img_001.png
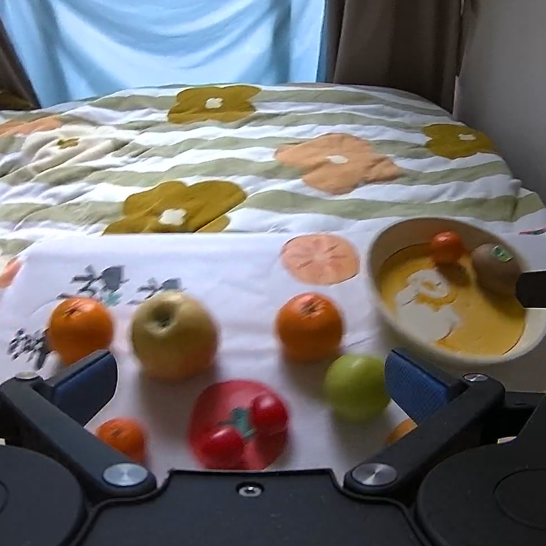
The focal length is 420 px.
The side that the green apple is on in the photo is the right.
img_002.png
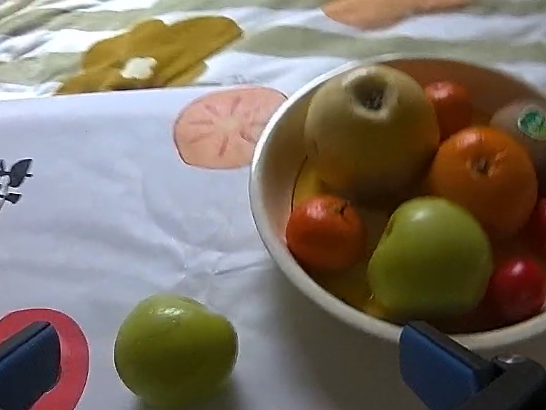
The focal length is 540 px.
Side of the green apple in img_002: left.
